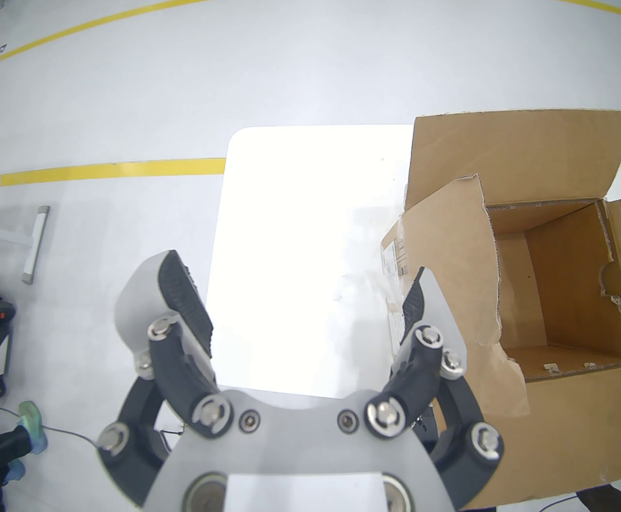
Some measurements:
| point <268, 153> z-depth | 54.5 centimetres. |
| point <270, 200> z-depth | 52.3 centimetres. |
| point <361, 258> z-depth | 48.0 centimetres. |
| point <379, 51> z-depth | 128.1 centimetres. |
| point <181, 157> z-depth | 127.4 centimetres. |
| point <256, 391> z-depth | 44.9 centimetres. |
